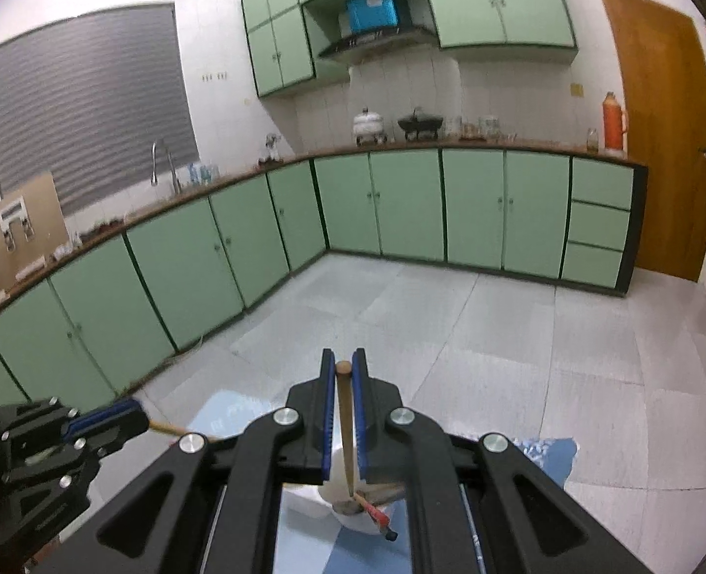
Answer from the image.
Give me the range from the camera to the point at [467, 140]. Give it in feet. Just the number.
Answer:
4.8
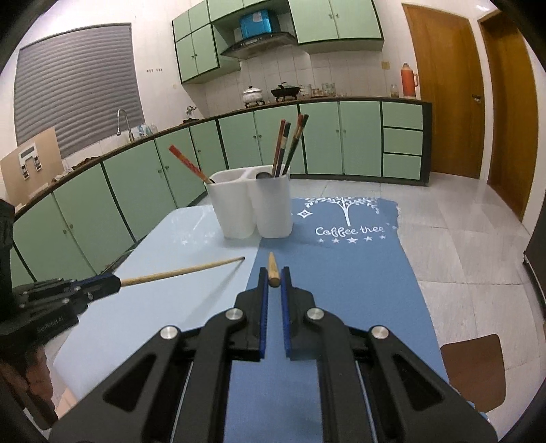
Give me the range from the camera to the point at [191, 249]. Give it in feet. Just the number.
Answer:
1.3
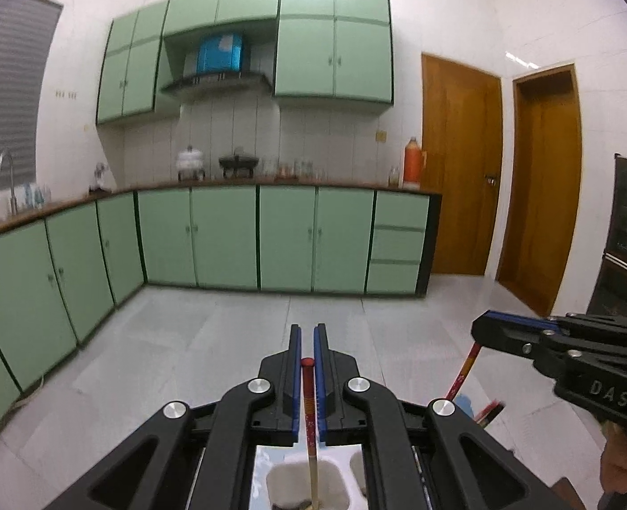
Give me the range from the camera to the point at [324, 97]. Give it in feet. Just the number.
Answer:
5.1
